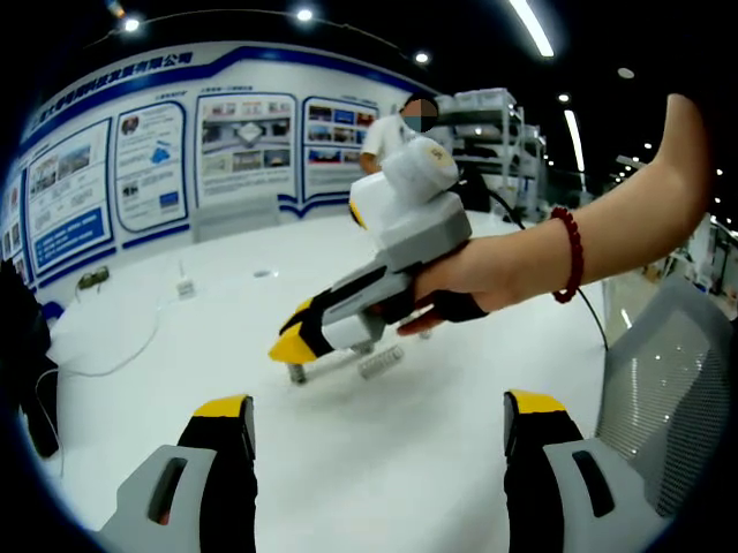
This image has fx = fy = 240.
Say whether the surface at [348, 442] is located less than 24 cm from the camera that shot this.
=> Yes
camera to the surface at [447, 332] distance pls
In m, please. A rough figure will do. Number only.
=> 0.30
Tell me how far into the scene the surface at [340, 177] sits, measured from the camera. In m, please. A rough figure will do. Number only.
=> 2.43
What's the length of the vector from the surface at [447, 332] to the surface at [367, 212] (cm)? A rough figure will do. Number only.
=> 22
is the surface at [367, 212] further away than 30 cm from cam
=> No
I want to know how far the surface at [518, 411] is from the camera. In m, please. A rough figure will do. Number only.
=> 0.08
